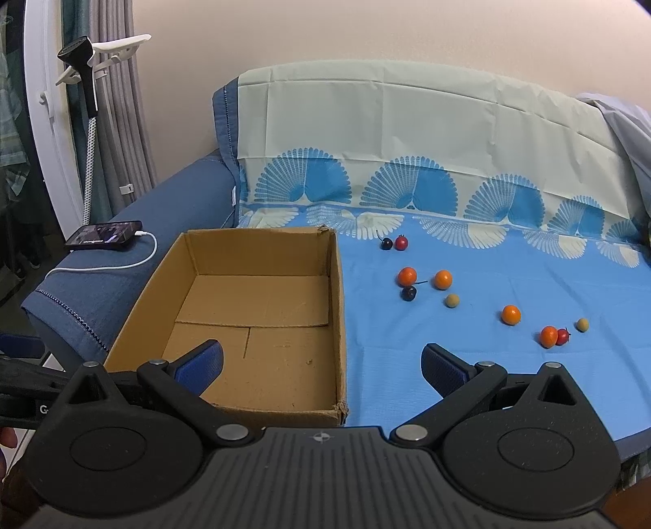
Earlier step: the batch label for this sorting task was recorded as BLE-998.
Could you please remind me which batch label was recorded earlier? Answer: BLE-998
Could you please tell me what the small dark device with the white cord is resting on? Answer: It is resting on the blue padded armrest of the sofa.
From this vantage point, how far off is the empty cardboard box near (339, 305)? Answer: 37.2 centimeters.
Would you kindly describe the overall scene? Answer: A black two-fingered gripper faces a blue sofa draped with a blue and pale cover that has a shell-like pattern. An open brown carton sits on the seat, and small round red, orange, dark and greenish items are scattered to its right. A curtain and a white-framed door or window are visible on the left.
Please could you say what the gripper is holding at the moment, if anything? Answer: Nothing; it appears empty.
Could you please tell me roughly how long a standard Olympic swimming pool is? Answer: A standard Olympic swimming pool is 50 metres long.
